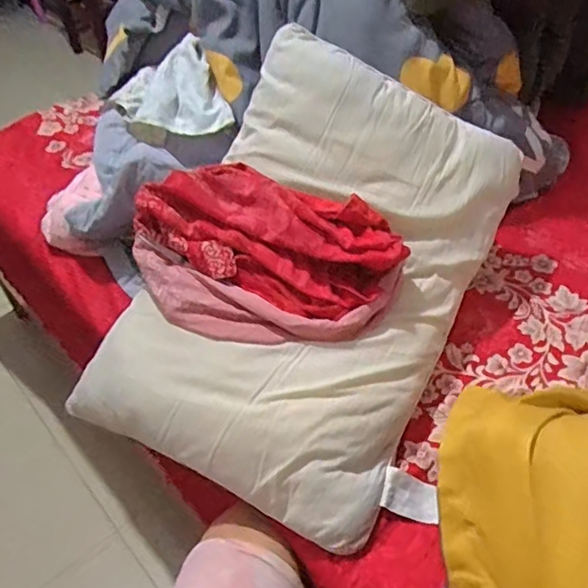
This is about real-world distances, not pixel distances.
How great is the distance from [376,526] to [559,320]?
0.441m

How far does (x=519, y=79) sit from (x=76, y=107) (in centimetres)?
90.0

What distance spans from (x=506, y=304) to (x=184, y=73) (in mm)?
637

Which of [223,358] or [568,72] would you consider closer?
[223,358]

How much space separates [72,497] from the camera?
183.9cm

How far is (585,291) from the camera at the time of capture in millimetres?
901

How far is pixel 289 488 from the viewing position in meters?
0.644

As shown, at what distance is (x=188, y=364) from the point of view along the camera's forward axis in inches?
27.65

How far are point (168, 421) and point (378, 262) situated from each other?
1.062 feet

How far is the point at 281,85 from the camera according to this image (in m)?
0.829

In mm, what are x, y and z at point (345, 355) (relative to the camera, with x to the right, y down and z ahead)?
(63, 76, 706)

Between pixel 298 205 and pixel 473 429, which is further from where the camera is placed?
pixel 298 205

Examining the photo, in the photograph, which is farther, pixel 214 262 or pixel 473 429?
pixel 214 262

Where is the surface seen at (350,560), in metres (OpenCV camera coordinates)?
(0.063, 0.297, 0.640)

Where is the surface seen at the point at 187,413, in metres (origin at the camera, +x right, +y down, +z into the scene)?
(-0.126, 0.142, 0.694)

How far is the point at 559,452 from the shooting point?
0.477 m

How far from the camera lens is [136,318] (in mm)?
753

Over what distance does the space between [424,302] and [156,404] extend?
0.372 meters

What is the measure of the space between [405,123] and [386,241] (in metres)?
0.190

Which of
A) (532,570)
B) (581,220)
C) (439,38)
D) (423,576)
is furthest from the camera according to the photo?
(581,220)

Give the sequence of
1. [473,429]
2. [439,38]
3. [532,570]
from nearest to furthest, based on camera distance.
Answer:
[532,570]
[473,429]
[439,38]

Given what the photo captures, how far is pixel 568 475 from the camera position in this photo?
18.25 inches

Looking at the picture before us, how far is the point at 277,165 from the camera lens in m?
0.809
